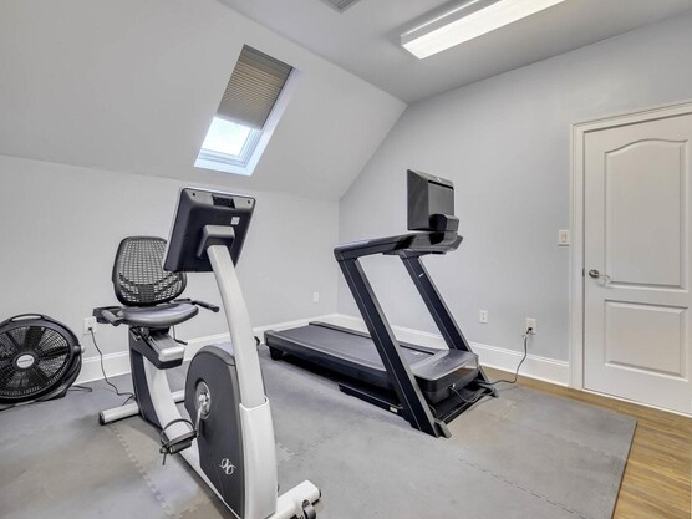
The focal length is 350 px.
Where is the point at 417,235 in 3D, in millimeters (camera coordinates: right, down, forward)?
(417, -137, 2030)

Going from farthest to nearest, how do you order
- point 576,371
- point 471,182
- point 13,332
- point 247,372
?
point 471,182, point 576,371, point 13,332, point 247,372

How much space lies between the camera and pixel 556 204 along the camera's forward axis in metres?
2.74

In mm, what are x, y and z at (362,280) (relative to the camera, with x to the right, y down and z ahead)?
(109, 135, 2234)

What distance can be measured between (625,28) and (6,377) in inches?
182

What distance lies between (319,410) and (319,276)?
2192mm

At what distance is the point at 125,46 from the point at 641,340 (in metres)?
3.97

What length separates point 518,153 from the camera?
116 inches

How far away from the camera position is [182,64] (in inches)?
99.0

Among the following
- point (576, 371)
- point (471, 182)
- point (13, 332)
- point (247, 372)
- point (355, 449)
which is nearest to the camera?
point (247, 372)

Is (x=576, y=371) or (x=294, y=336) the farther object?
(x=294, y=336)

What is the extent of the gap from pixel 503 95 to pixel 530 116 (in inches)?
12.8

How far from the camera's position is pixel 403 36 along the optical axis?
8.22 feet

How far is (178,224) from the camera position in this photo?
132cm

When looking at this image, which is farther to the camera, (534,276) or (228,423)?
(534,276)

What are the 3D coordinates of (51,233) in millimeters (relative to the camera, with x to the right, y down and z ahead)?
(-2129, -189, 2563)

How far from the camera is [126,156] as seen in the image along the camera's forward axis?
282 centimetres

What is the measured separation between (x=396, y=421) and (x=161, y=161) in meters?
2.76

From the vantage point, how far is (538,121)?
2832 millimetres

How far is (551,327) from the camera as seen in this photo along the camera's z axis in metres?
2.77

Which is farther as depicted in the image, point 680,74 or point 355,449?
point 680,74

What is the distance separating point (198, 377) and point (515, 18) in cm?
276

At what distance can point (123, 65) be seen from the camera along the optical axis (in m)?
2.36
